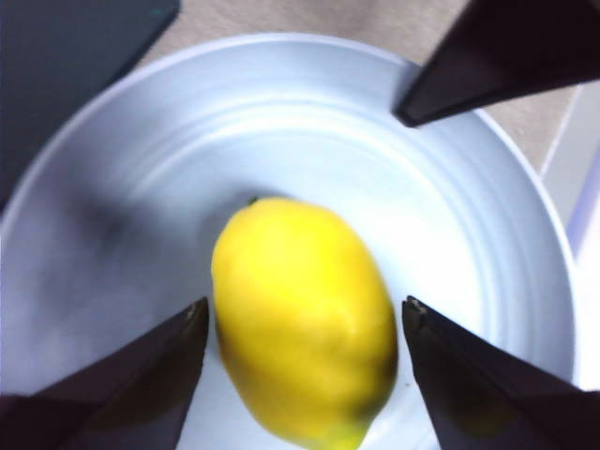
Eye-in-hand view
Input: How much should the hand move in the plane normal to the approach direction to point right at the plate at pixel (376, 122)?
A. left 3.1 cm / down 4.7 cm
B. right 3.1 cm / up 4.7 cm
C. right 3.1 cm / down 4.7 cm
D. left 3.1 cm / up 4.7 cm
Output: B.
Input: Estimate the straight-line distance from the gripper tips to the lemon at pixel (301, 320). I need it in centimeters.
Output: 1.2 cm.
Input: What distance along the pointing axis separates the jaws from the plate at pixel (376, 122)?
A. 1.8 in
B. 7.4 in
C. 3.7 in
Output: C.
